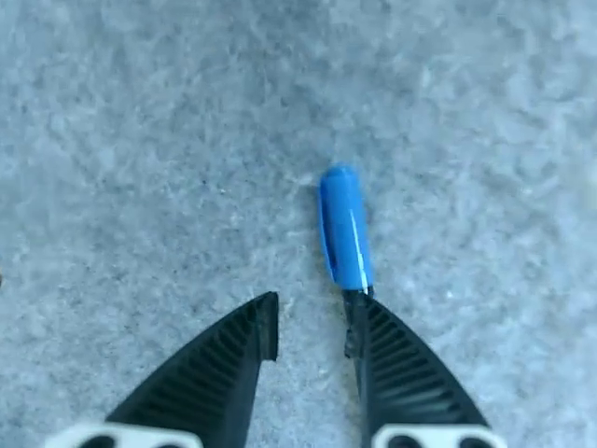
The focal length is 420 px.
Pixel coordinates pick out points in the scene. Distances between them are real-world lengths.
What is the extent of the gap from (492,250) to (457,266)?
0.044ft

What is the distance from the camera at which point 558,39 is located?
139mm

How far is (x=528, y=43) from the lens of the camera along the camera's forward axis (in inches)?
5.49

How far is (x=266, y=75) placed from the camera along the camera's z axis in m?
0.140

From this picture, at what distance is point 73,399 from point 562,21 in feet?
0.715

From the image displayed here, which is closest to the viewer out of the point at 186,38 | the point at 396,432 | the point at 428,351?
the point at 396,432

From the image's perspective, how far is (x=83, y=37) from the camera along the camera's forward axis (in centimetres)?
13.8

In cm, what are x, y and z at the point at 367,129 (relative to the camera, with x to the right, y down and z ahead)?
(2.0, -3.2, 14.3)

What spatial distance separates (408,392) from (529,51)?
118mm

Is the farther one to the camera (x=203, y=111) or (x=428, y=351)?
(x=203, y=111)

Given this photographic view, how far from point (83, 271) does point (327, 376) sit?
9.6 cm

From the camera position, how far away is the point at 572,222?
0.488 ft

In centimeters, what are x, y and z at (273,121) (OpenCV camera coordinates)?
(-1.2, -3.5, 14.2)

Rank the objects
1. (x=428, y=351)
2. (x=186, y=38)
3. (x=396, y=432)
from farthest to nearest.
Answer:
(x=186, y=38)
(x=428, y=351)
(x=396, y=432)

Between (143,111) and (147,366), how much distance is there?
0.300 feet

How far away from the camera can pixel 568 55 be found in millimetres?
140

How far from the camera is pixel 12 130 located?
14.2cm

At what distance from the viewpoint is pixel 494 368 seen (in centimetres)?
15.7

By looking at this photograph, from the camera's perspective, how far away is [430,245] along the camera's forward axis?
14.9 cm

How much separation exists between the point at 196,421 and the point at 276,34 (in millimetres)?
116

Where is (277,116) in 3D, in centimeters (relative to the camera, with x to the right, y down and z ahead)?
(-1.1, -3.7, 14.2)

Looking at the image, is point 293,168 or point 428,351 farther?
point 293,168
